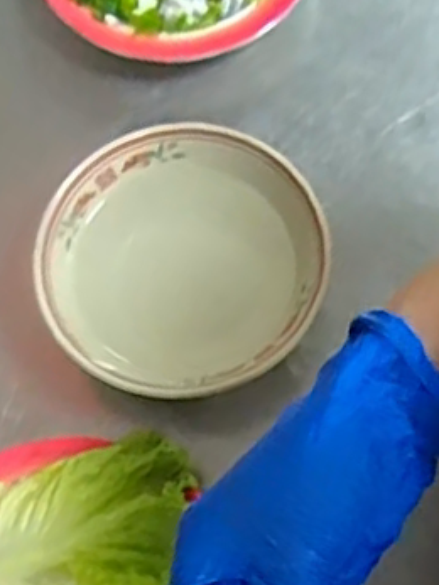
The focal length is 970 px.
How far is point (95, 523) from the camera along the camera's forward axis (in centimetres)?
46.1

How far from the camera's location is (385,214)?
55.7 centimetres

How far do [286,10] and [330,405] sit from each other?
1.082 ft

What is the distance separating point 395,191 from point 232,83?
11.3 cm

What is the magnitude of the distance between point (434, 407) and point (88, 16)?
348mm

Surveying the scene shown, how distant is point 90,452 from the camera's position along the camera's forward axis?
47.6cm

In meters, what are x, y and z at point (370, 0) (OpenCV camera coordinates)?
(0.091, -0.174, 0.594)

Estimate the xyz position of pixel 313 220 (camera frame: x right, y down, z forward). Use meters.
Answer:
(0.048, -0.037, 0.501)

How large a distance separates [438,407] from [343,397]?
0.032 metres

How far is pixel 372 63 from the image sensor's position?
577 mm

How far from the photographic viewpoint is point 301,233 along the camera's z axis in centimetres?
50.7

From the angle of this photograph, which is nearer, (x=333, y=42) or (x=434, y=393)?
(x=434, y=393)

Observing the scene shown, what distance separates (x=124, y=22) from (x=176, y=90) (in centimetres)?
4.7

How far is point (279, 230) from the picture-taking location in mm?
516

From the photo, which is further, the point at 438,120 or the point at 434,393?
the point at 438,120

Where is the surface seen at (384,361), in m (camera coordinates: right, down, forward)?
(0.054, 0.023, 0.316)

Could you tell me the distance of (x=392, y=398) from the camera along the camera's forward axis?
0.310 meters

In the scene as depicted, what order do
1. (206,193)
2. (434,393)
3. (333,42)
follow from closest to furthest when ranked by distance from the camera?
1. (434,393)
2. (206,193)
3. (333,42)

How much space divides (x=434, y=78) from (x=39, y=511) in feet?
1.099

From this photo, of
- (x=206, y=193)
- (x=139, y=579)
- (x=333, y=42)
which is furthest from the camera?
(x=333, y=42)

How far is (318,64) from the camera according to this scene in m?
0.581

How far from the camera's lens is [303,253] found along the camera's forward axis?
505 millimetres
